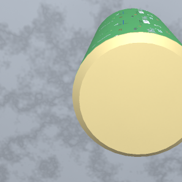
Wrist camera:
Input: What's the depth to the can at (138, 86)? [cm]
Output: 14.6 cm or so.
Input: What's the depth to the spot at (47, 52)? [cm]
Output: 27.2 cm or so.
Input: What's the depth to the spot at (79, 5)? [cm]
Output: 25.5 cm or so.
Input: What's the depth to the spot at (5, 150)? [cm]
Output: 31.0 cm or so.
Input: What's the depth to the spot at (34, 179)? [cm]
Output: 31.9 cm or so.
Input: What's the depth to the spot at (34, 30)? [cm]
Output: 26.6 cm or so.
